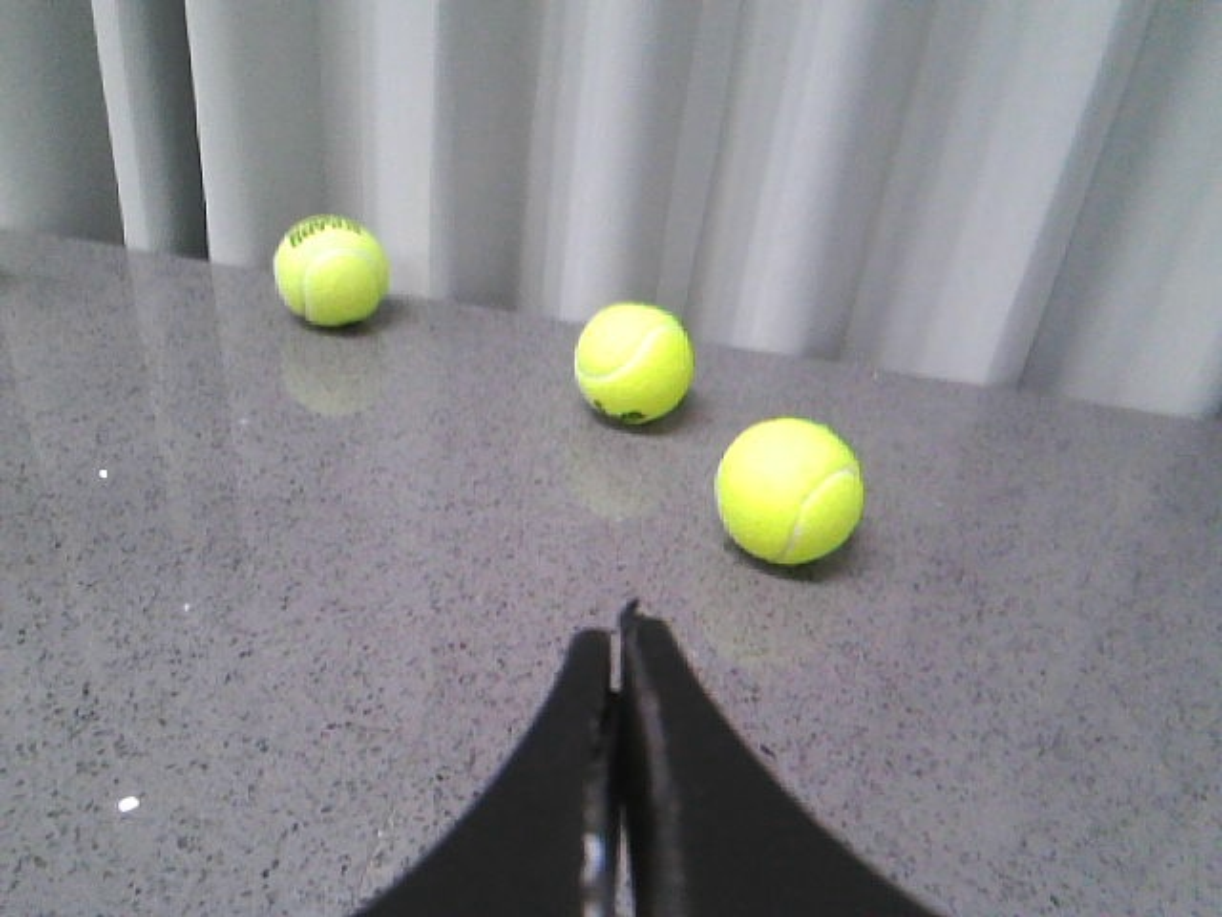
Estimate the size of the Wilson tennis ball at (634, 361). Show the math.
Physical size ~ 6.6 cm
Endpoints: (634, 304), (634, 423)
Apparent size = 423 - 304 = 119 px
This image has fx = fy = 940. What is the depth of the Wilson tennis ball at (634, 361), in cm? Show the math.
Distance = focal length * physical size / apparent size = 940 * 6.6 / 119 = 52.1 cm
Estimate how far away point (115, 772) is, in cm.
30.3
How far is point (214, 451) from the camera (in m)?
0.47
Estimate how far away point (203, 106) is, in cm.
62.7
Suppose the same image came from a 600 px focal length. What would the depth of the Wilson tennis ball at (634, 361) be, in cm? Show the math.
Distance = focal length * physical size / apparent size = 600 * 6.6 / 119 = 33.3 cm
